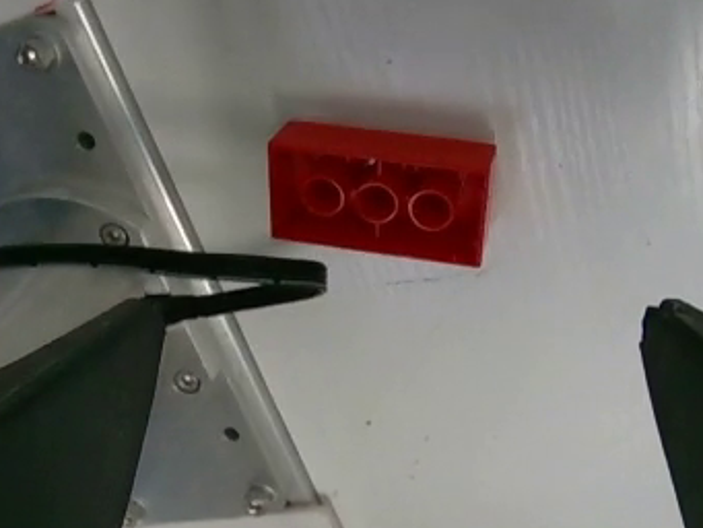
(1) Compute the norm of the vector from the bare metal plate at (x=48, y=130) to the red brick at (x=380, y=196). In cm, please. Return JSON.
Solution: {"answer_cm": 9.8}
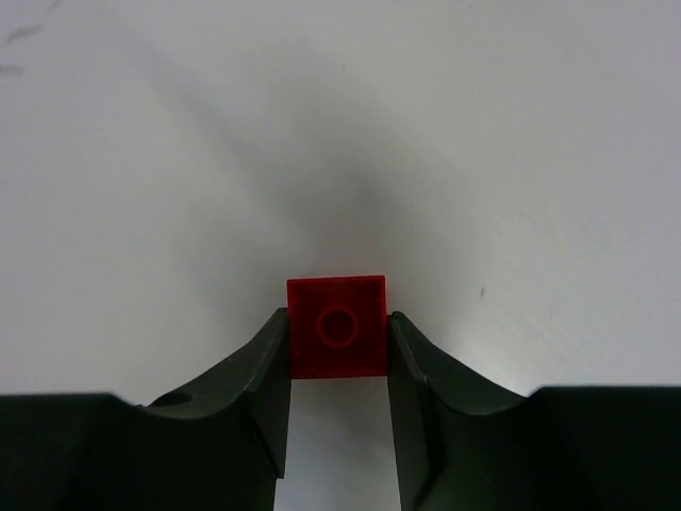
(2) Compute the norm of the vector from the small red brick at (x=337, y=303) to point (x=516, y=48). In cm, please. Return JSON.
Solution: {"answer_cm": 11.9}
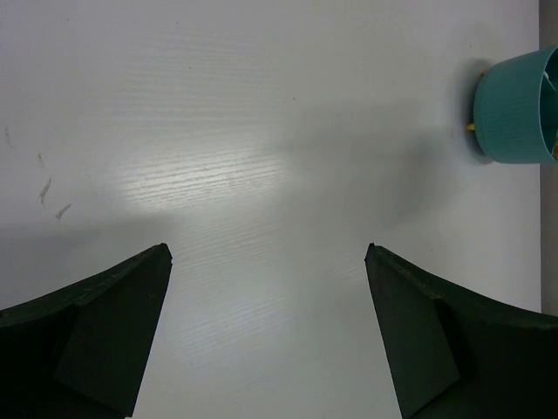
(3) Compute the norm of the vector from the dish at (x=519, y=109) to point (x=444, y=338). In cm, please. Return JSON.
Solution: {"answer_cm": 44.8}
